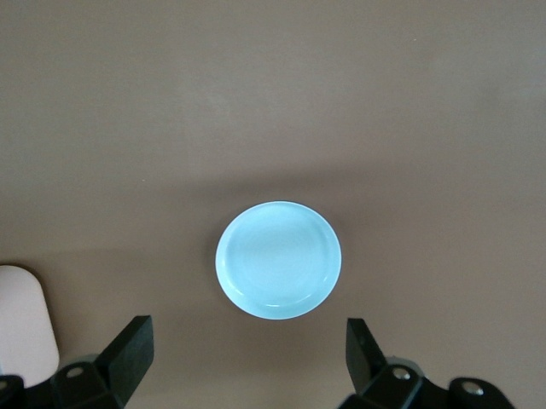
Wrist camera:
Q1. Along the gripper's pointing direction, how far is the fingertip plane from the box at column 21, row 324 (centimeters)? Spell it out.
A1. twenty-five centimetres

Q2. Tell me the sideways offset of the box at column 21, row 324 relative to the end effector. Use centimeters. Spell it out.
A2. left thirty-one centimetres

